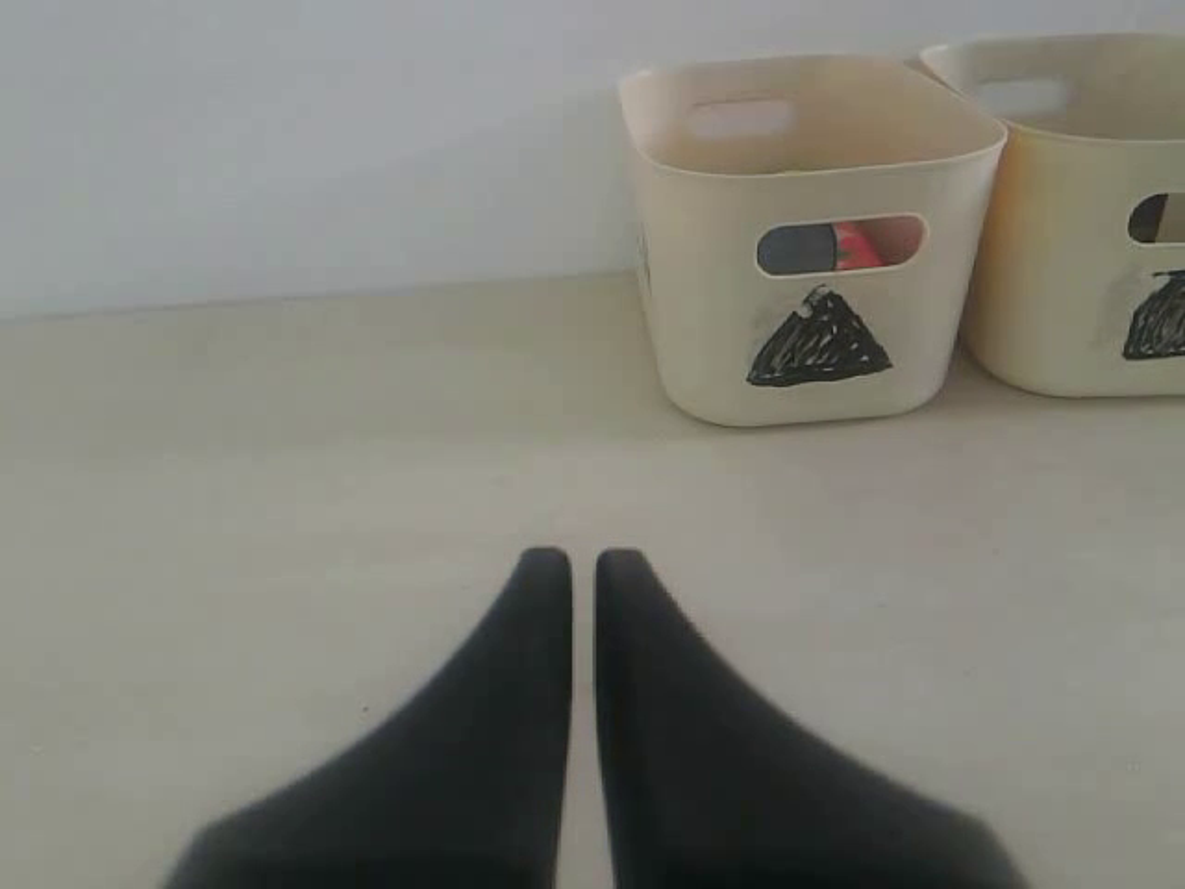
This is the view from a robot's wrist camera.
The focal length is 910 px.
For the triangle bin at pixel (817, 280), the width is 6.2 inches.
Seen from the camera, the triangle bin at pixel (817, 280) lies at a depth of 16.4 inches.
